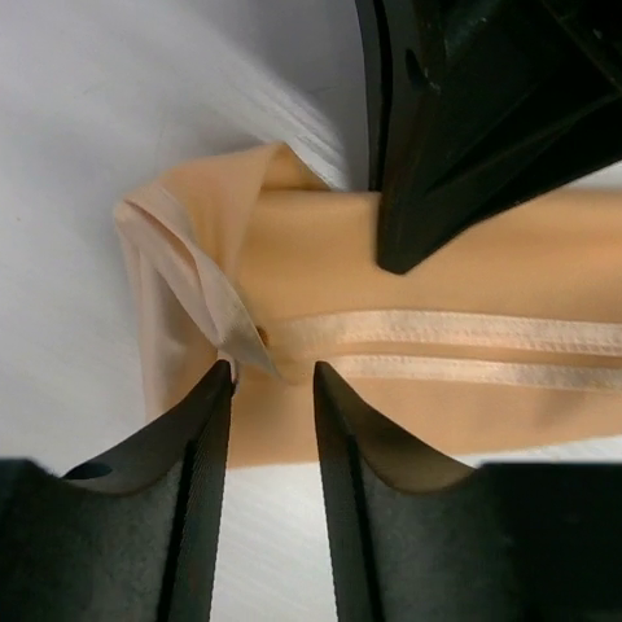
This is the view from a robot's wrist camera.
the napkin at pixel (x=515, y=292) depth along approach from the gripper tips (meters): 0.033
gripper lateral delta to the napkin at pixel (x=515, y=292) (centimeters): right 8.2
